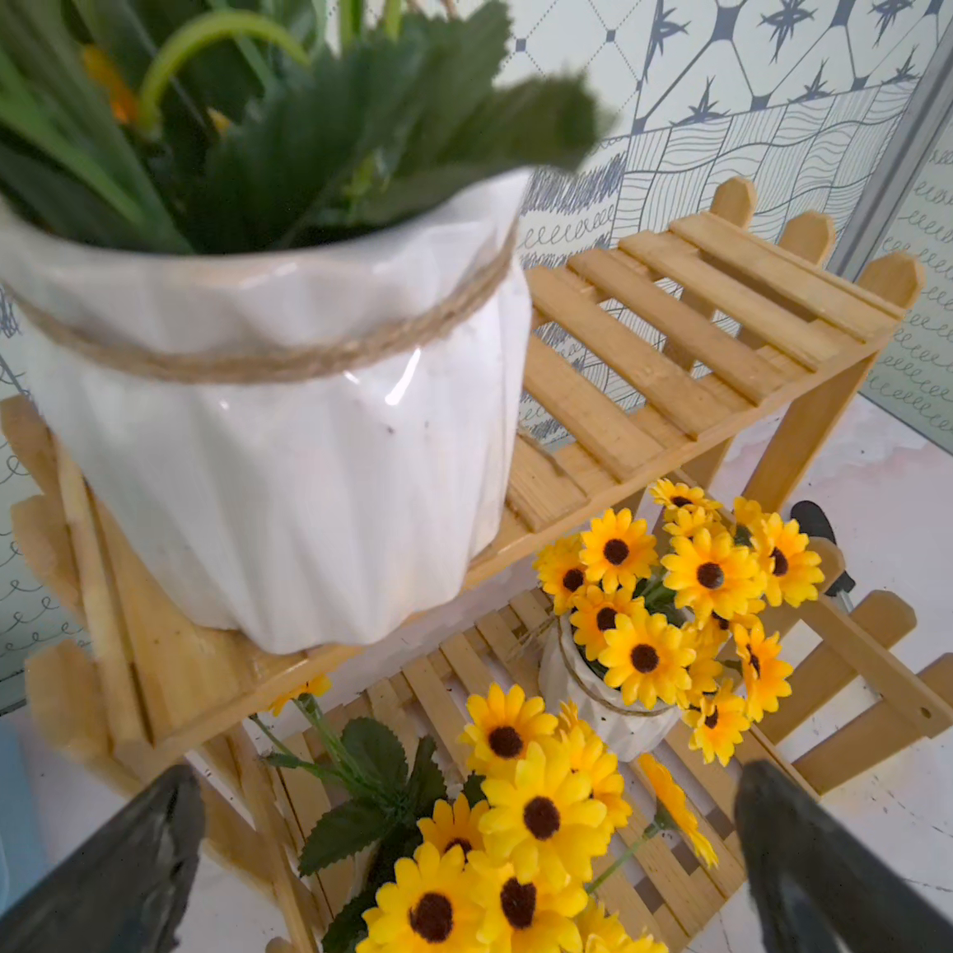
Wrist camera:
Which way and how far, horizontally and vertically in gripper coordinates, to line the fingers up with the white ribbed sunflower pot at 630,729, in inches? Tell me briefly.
You'd move 3.5 in right and 6.5 in down.
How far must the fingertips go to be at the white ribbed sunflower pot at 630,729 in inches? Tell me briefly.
9.6 in.
